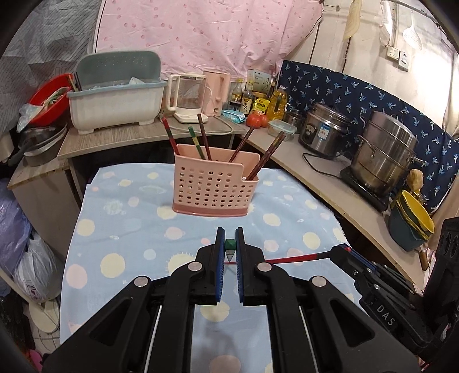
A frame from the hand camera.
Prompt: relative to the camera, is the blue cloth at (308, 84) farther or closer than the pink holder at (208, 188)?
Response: farther

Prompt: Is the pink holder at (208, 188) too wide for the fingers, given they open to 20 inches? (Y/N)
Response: N

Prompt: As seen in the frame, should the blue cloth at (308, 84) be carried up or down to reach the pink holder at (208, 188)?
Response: down

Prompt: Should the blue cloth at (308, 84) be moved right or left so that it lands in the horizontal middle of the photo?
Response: left

